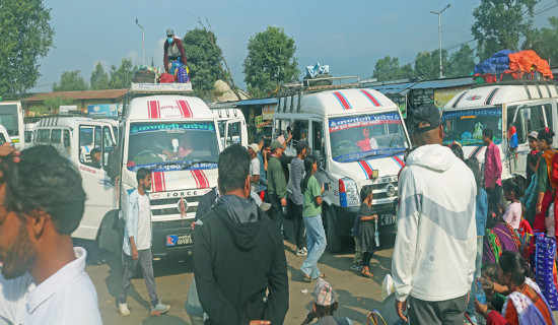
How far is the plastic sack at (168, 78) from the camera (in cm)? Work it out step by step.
Edge pixels: (158, 79), (175, 78)
Physical size: about 39.0 cm
Size in the image = sqrt((175 - 158)^2 + (79 - 78)^2) = 17 px
Focal length: about 480 px
Distance from the camera = focal length * physical size / size in the image = 480 * 39.0 / 17 = 1101.2 cm
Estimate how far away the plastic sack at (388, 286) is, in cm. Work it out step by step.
Edge pixels: (388, 273), (388, 296)
Physical size: about 19.8 cm
Size in the image = 296 - 273 = 23 px
Distance from the camera = focal length * physical size / size in the image = 480 * 19.8 / 23 = 413.2 cm
